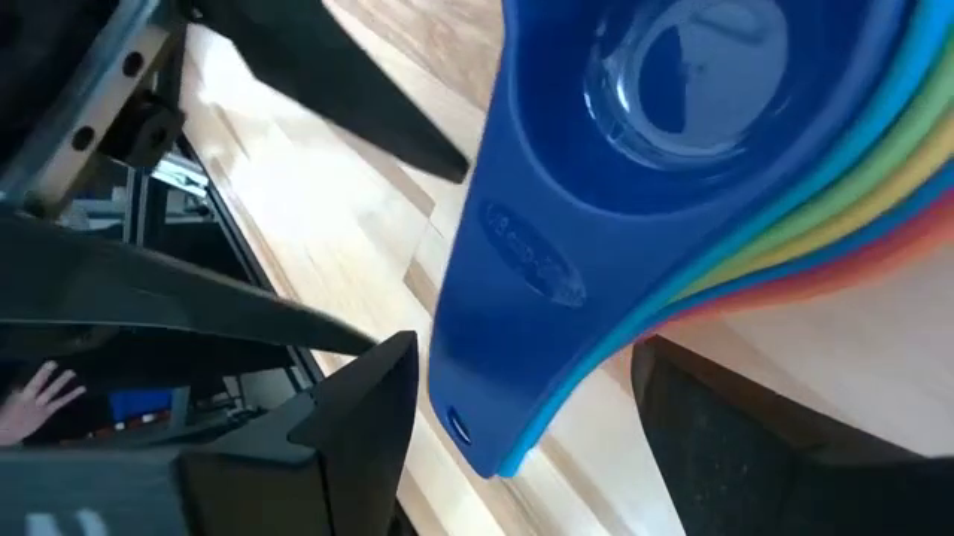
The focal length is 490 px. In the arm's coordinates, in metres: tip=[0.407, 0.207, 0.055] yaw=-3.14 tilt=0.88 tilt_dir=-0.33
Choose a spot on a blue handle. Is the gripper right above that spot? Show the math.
Blue handle: at (513, 283)
Where the gripper would land: (530, 354)
Error right in the image ≈ 0.006 m, ignoring height (the point only appears left of the landing spot because of the viewpoint)
Error up in the image ≈ 0.018 m
Image right, in the arm's axes = (cos(yaw), sin(yaw)) = (cos(-3.14), sin(-3.14)) = (-1.000, -0.002)
Image up, in the arm's axes = (-sin(yaw), cos(yaw)) = (0.002, -1.000)
Move = error right * image right + error up * image up = 0.006 * (-1.000, -0.002) + 0.018 * (0.002, -1.000) = (-0.006, -0.018) m
Goal = tip + move = (0.407, 0.207) + (-0.006, -0.018) = (0.401, 0.189) m
Length of the move = sqrt((-0.006)^2 + (-0.018)^2) = 0.019 m
Lined up (within 0.02 m)? 0.019 < 0.02, so yes
